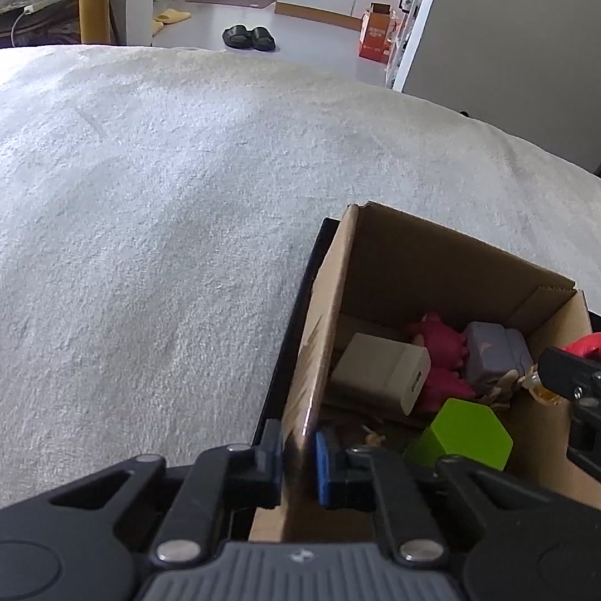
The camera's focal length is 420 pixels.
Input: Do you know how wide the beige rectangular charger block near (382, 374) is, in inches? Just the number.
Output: 1.9
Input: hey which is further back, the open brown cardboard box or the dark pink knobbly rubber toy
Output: dark pink knobbly rubber toy
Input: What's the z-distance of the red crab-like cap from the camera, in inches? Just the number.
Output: 5.6
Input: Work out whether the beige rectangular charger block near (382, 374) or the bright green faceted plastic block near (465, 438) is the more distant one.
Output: beige rectangular charger block
